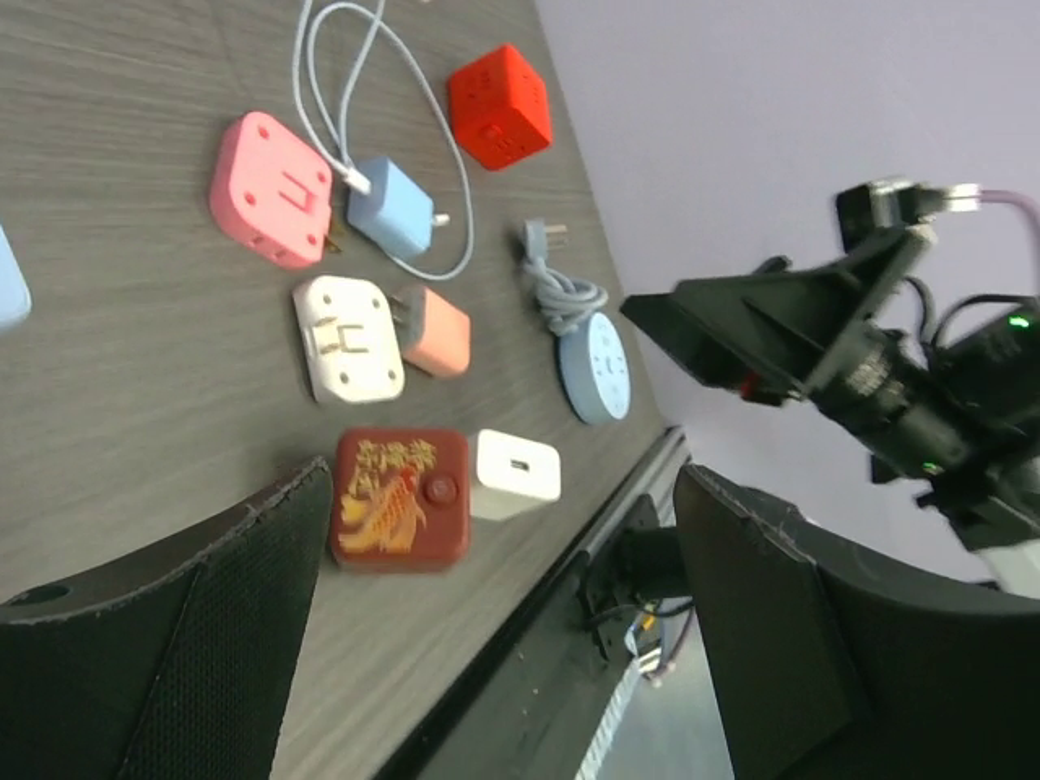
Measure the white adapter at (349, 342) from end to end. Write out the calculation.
Physical size: about 6.5 cm
Opposite edges: (336, 276), (362, 402)
Apparent size = sqrt((362 - 336)^2 + (402 - 276)^2) = 129 px
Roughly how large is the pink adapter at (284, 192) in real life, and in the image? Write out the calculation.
Physical size: about 5.9 cm
Opposite edges: (215, 175), (330, 204)
Apparent size = sqrt((330 - 215)^2 + (204 - 175)^2) = 119 px
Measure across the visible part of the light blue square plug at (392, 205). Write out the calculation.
Physical size: about 4.2 cm
Opposite edges: (369, 237), (411, 181)
Apparent size = sqrt((411 - 369)^2 + (237 - 181)^2) = 70 px
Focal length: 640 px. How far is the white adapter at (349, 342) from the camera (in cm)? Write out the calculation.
Distance from the camera = focal length * physical size / apparent size = 640 * 6.5 / 129 = 32.2 cm
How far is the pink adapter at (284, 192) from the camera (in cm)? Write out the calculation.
Distance from the camera = focal length * physical size / apparent size = 640 * 5.9 / 119 = 31.7 cm
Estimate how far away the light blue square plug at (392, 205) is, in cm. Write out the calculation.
Distance from the camera = focal length * physical size / apparent size = 640 * 4.2 / 70 = 38.4 cm
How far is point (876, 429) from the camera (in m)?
0.373
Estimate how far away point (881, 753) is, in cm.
7.2
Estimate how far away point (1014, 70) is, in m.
0.619
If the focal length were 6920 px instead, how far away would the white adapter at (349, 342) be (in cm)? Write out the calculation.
Distance from the camera = focal length * physical size / apparent size = 6920 * 6.5 / 129 = 348.7 cm
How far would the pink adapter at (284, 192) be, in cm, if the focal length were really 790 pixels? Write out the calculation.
Distance from the camera = focal length * physical size / apparent size = 790 * 5.9 / 119 = 39.2 cm
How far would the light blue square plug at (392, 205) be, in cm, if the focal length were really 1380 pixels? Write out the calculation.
Distance from the camera = focal length * physical size / apparent size = 1380 * 4.2 / 70 = 82.8 cm
